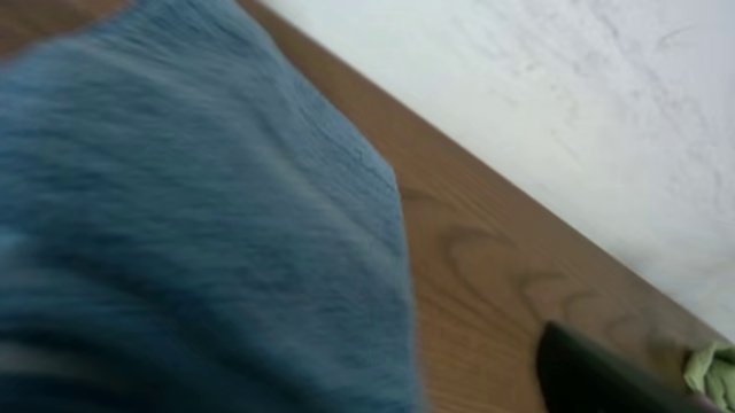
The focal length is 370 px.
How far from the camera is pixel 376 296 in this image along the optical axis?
0.262m

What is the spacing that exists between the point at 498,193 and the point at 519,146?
0.167ft

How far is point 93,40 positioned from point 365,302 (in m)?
0.212

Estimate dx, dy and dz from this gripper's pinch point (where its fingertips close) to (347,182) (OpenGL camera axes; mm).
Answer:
(-15, 51, -173)

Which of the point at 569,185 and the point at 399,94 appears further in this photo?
the point at 569,185

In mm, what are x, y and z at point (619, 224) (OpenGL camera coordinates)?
(318, -22, -471)

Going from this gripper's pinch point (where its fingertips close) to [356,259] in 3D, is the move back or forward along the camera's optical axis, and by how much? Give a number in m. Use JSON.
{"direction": "forward", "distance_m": 0.160}

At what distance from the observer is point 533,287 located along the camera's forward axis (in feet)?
1.280

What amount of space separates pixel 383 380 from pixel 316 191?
0.134 meters

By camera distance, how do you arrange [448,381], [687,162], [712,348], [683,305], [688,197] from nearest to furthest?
[448,381] → [687,162] → [688,197] → [712,348] → [683,305]

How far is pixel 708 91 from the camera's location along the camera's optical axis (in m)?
0.288

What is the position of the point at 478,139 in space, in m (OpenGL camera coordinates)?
(0.107, 0.067, -0.367)

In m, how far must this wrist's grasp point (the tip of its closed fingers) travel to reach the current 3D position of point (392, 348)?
0.180

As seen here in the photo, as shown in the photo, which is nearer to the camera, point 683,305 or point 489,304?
point 489,304

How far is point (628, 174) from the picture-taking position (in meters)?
0.386

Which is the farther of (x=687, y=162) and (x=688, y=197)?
(x=688, y=197)

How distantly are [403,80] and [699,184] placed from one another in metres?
0.330

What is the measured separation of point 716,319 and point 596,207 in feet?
1.708

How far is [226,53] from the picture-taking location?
0.225m

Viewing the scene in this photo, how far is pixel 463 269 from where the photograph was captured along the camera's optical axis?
1.078 ft

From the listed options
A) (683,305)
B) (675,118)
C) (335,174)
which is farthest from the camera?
(683,305)

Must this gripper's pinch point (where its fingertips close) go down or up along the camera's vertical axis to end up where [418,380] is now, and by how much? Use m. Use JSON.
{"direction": "down", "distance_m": 0.094}

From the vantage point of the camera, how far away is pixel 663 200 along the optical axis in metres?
0.413

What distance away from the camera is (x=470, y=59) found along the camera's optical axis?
296 mm

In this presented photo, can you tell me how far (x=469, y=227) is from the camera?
34.3 cm

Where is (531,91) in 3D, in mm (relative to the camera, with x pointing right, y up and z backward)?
(137, 98, -314)

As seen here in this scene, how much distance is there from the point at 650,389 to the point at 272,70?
24.5 cm
